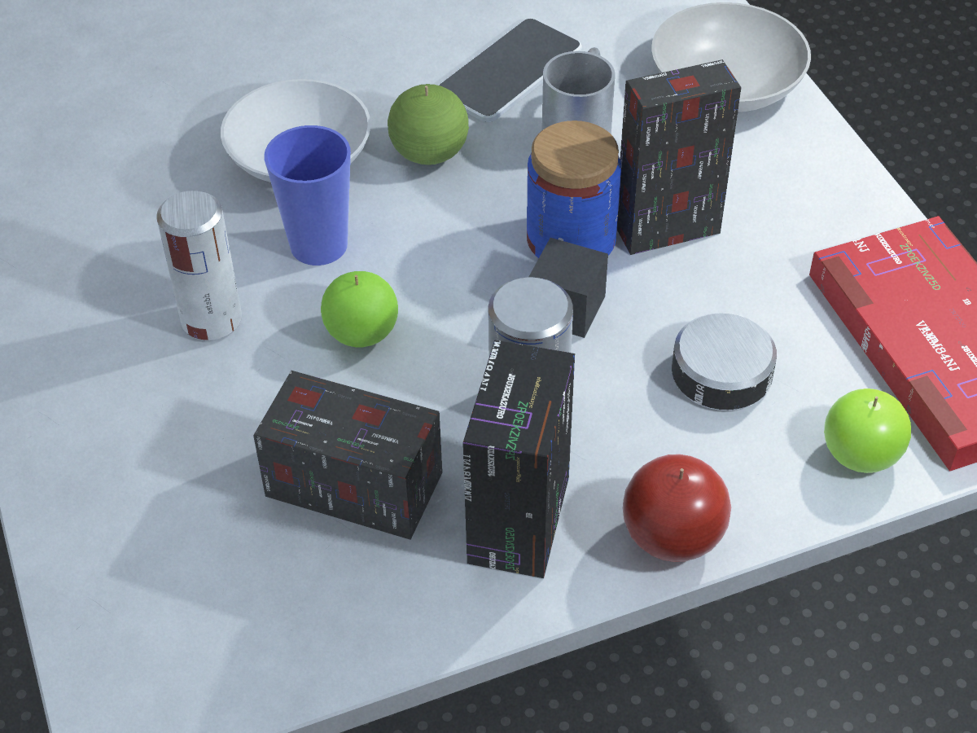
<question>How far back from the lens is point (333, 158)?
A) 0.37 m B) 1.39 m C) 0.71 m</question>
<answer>B</answer>
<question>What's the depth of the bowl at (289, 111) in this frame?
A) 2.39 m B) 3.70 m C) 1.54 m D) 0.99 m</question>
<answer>C</answer>
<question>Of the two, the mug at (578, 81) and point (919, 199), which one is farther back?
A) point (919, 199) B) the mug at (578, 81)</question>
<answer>A</answer>
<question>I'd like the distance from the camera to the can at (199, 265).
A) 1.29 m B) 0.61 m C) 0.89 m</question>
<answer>A</answer>
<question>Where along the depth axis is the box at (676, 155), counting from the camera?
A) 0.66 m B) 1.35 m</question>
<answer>B</answer>
